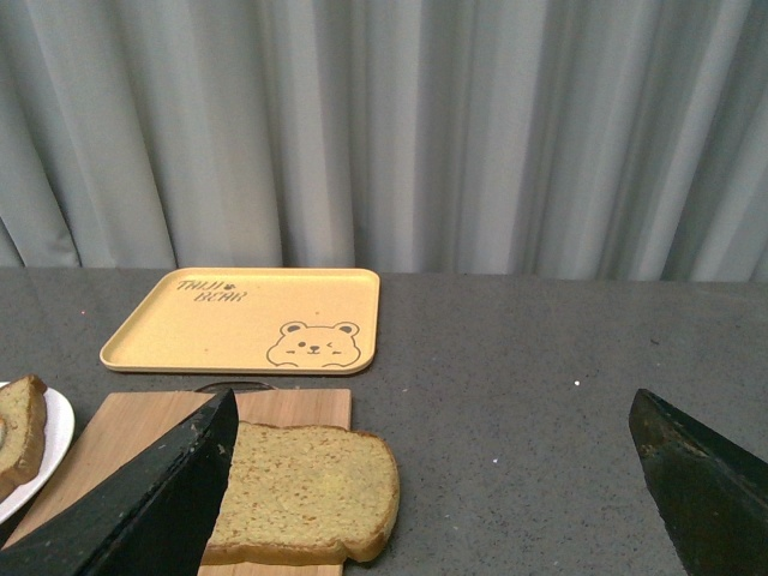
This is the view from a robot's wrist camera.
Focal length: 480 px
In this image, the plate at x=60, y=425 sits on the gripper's left.
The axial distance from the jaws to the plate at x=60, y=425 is 227 millimetres.
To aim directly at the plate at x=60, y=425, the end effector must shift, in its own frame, down.
